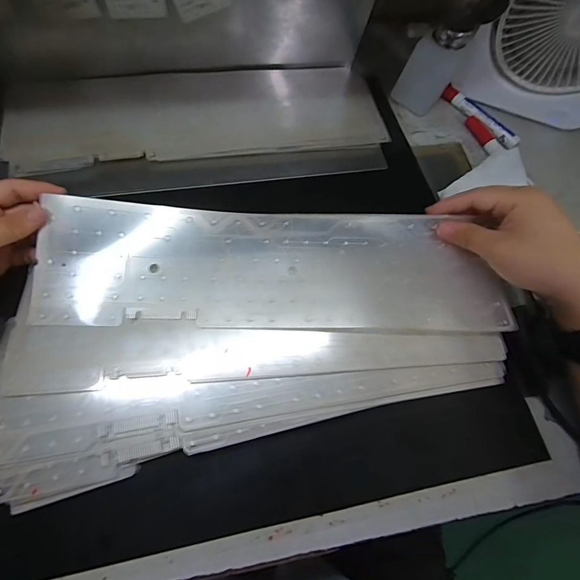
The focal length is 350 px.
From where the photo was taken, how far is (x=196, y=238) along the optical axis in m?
0.319

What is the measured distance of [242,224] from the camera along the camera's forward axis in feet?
1.084

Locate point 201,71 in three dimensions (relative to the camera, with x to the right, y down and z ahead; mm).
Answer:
(-112, -271, 413)

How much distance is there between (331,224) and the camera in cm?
34.4

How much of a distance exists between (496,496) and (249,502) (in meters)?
0.211

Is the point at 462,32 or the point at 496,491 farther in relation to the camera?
the point at 462,32

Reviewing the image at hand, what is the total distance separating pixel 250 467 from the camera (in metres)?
0.298

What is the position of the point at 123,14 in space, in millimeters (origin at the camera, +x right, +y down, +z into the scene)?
(-178, -293, 341)

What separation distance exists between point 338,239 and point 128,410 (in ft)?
0.767

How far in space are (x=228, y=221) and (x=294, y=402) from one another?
171 millimetres

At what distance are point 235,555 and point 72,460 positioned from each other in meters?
0.141

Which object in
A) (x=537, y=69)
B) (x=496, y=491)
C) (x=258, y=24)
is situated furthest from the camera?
(x=537, y=69)

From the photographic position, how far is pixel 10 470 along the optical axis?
0.800ft

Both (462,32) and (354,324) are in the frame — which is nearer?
(354,324)

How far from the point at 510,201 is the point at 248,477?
31.7 cm

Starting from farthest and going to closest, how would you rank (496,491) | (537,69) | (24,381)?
(537,69) > (496,491) > (24,381)

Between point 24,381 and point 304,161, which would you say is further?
point 304,161

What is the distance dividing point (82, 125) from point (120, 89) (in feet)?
0.219

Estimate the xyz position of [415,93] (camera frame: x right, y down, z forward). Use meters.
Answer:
(0.156, -0.253, 0.454)

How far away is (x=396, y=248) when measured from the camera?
34.5 cm

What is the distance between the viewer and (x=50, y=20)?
335 millimetres

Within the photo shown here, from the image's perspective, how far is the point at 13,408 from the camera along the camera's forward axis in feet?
0.831

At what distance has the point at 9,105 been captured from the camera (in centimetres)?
36.4
